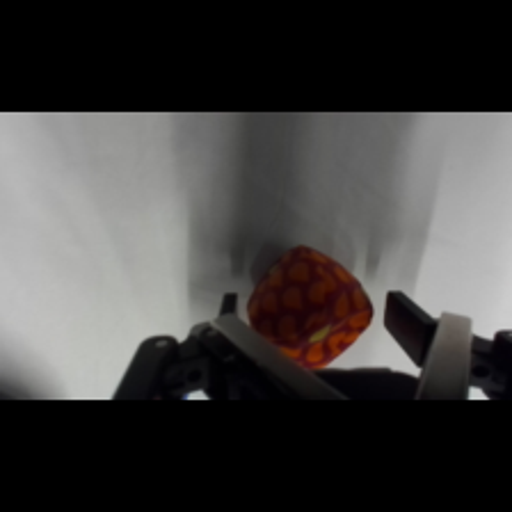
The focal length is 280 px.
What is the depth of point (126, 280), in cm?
17.6
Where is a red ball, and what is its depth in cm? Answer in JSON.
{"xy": [309, 307], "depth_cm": 13.5}
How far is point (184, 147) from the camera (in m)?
0.158
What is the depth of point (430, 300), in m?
0.192
